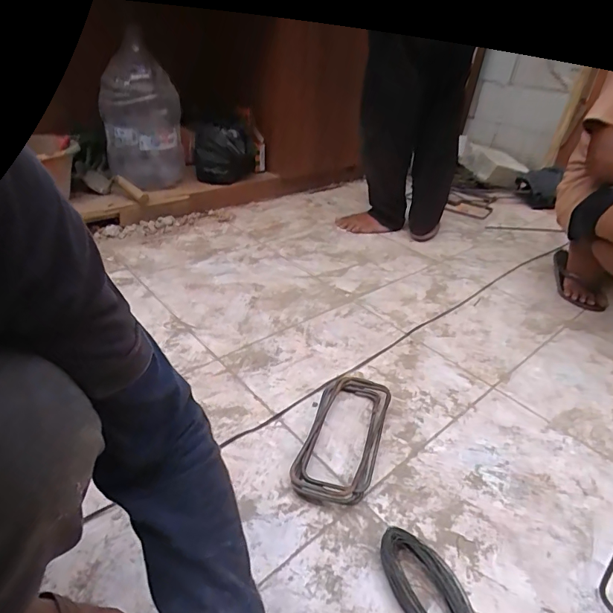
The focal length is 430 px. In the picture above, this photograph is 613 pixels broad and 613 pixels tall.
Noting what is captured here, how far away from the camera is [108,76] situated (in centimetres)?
132.5

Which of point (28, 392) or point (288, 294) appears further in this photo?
point (288, 294)

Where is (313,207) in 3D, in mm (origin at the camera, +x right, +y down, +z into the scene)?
(30, -417, 1801)

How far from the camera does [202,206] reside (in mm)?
1623

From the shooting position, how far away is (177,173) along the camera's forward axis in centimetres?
159.6

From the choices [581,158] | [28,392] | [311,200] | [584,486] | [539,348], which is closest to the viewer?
[28,392]

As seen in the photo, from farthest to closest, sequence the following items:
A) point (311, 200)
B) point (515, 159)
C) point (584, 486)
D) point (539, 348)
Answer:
1. point (515, 159)
2. point (311, 200)
3. point (539, 348)
4. point (584, 486)

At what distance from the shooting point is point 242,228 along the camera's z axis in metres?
1.52

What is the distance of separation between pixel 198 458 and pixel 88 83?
141.8 centimetres

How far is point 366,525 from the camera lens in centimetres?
60.9

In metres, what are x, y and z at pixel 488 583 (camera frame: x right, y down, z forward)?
(0.238, 0.362, 0.561)

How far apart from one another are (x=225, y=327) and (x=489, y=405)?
1.941 feet

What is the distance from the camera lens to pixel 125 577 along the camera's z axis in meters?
0.53

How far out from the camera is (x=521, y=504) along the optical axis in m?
0.66

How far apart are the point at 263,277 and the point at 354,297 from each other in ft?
0.86

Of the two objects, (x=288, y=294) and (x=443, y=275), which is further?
(x=443, y=275)

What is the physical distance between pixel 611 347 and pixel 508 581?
2.364 ft

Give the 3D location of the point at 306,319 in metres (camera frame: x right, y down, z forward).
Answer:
(0.001, 0.032, 1.043)

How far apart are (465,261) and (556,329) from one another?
15.54 inches

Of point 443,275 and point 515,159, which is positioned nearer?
point 443,275

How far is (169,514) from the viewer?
0.31 meters

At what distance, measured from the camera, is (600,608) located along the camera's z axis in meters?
0.54

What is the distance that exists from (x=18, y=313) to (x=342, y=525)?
1.765 feet
